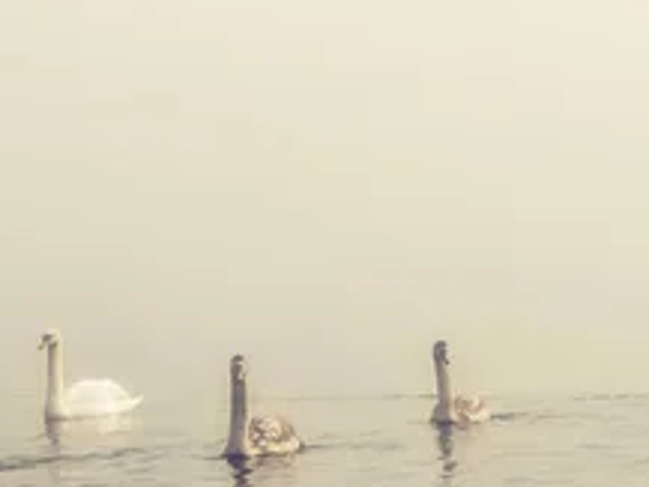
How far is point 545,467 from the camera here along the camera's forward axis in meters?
51.4

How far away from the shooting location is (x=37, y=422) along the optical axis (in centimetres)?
7112

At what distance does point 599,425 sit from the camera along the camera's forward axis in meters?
61.0

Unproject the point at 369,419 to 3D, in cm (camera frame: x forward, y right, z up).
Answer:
(6684, 129, -508)

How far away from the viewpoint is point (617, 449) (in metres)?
54.7

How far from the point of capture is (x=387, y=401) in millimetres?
73566

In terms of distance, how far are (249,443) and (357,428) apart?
9.73 metres

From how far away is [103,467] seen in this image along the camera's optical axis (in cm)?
5374

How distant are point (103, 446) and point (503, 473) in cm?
1340

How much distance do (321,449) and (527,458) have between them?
6066mm

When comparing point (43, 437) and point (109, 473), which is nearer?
point (109, 473)

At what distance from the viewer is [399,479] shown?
163ft

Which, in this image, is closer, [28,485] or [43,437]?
[28,485]

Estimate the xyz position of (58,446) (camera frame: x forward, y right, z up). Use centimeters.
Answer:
(6085, -701, -536)

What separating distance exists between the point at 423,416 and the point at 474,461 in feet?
44.6

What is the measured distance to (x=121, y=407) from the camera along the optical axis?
72.5 metres

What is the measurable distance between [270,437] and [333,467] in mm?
2388

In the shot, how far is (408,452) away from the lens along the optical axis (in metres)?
55.8

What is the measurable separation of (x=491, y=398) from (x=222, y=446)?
1756cm

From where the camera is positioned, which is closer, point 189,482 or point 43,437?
point 189,482

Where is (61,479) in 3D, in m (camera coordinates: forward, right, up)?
(51.67, -5.89, -5.29)
